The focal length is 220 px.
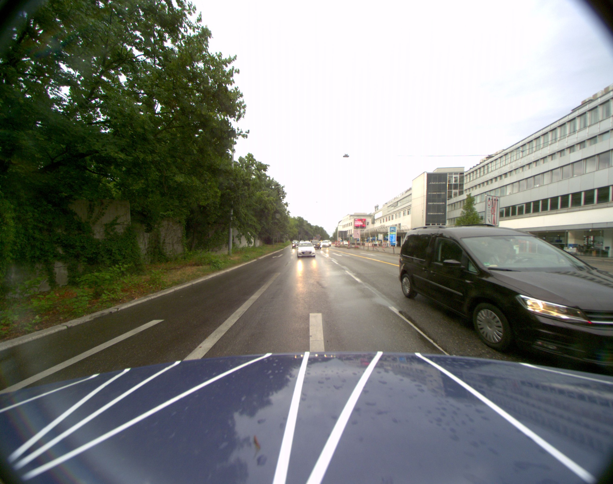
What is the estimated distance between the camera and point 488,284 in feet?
10.1

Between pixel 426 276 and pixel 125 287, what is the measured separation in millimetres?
9197

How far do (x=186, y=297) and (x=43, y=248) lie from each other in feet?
15.0

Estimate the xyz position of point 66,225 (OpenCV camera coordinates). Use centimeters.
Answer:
(-822, -63, 734)

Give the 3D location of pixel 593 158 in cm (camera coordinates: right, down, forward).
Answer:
(3073, -926, 2313)

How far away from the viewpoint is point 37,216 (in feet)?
21.2

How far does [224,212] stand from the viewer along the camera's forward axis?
17.4 metres

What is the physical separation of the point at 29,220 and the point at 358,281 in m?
10.6

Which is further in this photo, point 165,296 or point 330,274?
point 330,274

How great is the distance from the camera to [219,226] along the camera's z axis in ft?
62.6

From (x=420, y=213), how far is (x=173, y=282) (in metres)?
59.7

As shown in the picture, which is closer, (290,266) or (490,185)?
(290,266)

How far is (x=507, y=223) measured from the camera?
3381 centimetres

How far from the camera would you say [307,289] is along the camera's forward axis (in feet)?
24.6

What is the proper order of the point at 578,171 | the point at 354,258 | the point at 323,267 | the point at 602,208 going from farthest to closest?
1. the point at 578,171
2. the point at 602,208
3. the point at 354,258
4. the point at 323,267

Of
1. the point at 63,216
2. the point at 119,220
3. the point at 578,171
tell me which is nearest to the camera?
the point at 63,216

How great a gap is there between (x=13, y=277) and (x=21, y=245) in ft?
3.26

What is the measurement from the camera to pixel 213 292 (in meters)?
7.61

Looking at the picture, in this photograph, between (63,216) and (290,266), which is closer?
(63,216)

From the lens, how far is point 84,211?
7.91 meters

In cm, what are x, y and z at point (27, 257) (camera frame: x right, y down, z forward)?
(-804, 39, 617)

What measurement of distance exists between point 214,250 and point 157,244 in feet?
20.1

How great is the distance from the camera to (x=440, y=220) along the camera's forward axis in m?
53.5
